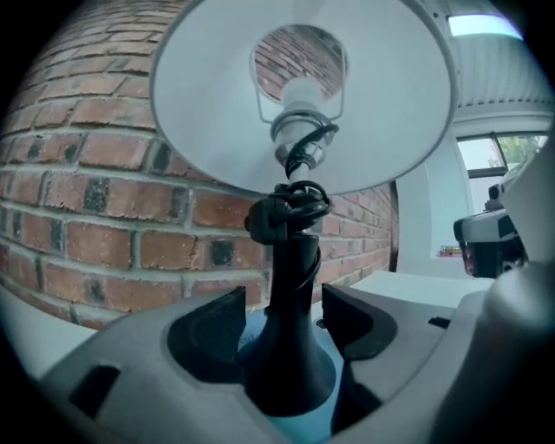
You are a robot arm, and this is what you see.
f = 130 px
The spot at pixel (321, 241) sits 299 mm from the camera.
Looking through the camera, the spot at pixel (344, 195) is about 375 mm away.
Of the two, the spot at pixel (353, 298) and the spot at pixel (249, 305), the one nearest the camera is the spot at pixel (353, 298).
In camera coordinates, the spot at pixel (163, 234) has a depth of 128 mm.
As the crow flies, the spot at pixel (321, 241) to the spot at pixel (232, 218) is 208 mm.
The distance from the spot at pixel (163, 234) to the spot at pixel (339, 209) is 388 mm.
